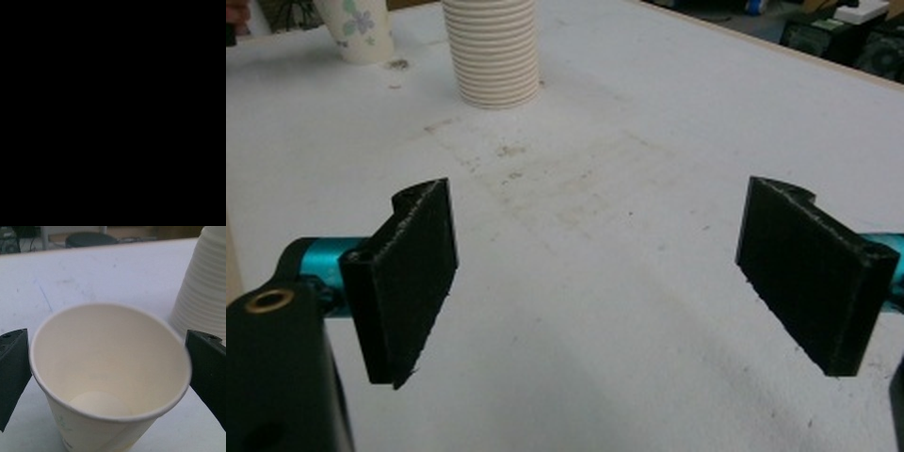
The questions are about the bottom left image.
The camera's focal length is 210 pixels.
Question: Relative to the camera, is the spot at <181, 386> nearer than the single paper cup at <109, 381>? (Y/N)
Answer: Y

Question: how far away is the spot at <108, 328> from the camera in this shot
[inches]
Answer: 4.8 in

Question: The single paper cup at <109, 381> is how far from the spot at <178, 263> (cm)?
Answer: 34.4 cm

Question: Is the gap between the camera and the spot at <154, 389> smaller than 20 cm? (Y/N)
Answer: Y

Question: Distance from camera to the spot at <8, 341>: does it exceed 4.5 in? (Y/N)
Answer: N

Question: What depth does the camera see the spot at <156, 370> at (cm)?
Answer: 11.0 cm

